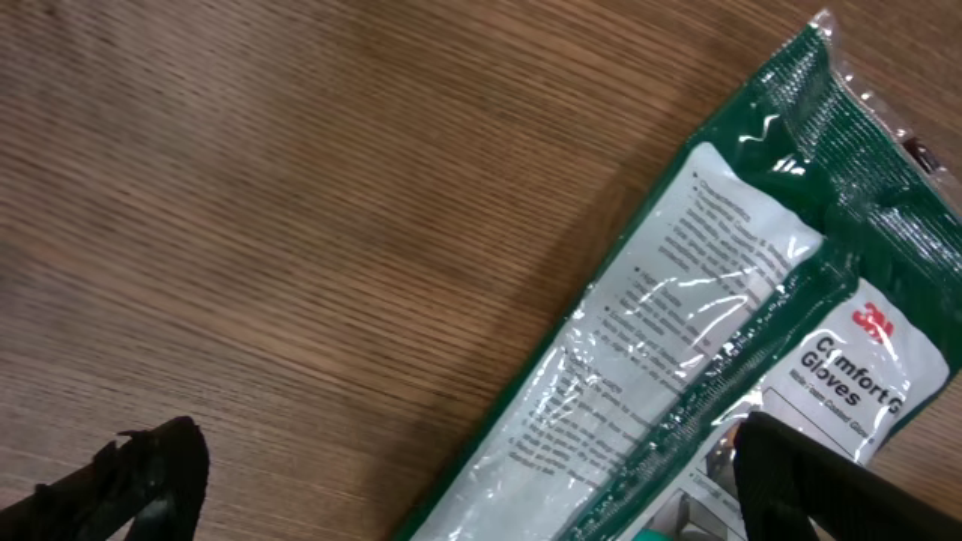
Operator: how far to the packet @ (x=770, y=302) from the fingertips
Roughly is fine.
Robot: Roughly 4 inches
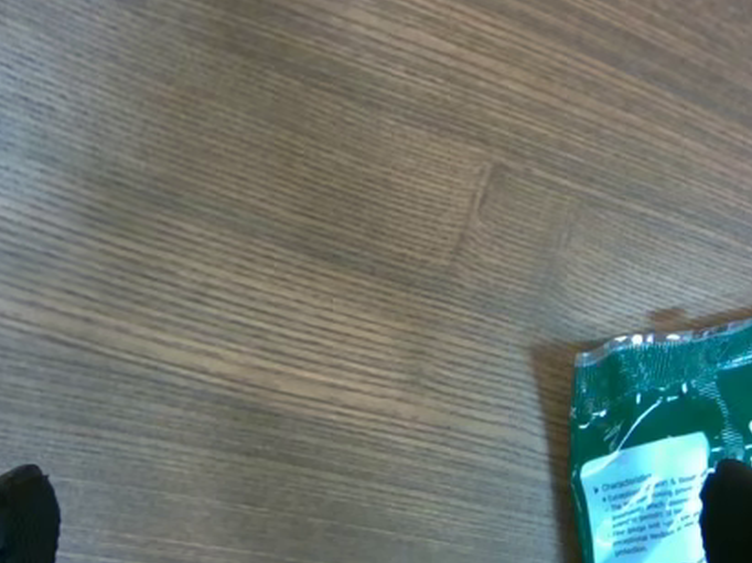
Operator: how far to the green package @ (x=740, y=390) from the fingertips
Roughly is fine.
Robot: Roughly 7 inches
